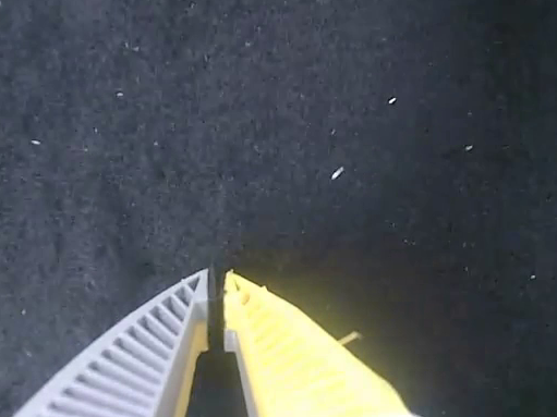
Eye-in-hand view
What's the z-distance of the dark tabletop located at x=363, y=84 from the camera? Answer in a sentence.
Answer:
I'd estimate 0.132 m.
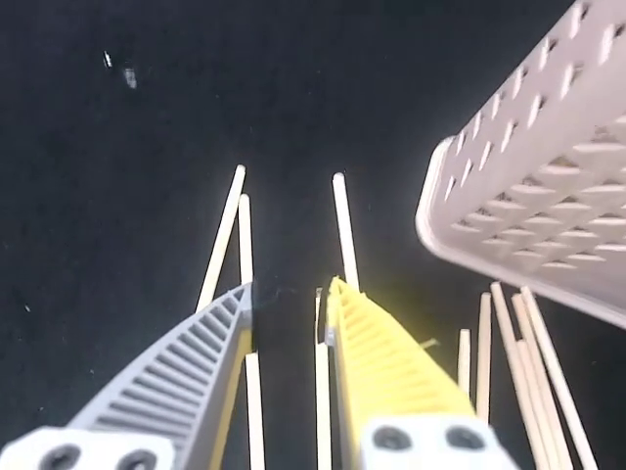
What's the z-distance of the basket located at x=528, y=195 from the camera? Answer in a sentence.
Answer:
I'd estimate 0.161 m.
